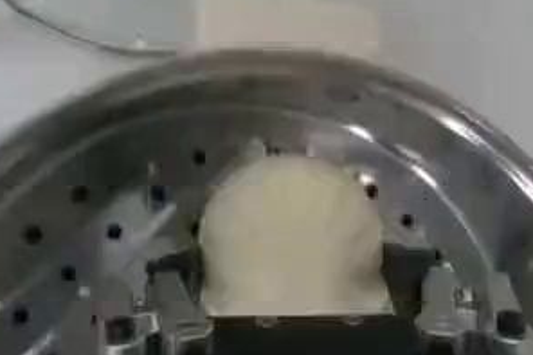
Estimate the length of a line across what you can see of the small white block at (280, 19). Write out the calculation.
Real span ≈ 7.4 cm
Endpoints: (192, 17), (376, 23)
Span in the image = √((376 − 192)² + (23 − 17)²) = 184 px
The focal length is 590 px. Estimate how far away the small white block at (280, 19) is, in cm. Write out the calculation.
Depth = focal length × real span / span in the image = 590 × 7.4 / 184 = 23.7 cm
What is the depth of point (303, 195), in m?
0.200
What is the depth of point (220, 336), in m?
0.126
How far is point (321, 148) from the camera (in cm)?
27.0
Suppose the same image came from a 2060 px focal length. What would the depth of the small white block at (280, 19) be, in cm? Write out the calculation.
Depth = focal length × real span / span in the image = 2060 × 7.4 / 184 = 82.8 cm
